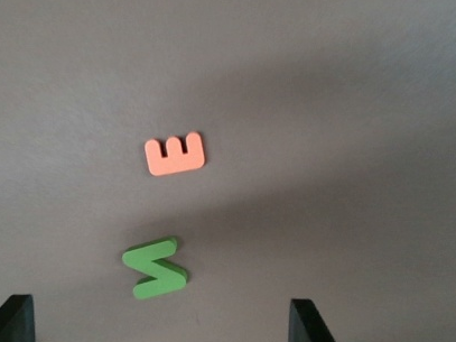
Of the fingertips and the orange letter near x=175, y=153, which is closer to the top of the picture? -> The orange letter near x=175, y=153 is nearer the top of the picture than the fingertips.
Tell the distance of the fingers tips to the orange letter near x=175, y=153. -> That's about 101 mm.
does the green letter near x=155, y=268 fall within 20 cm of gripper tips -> Yes.
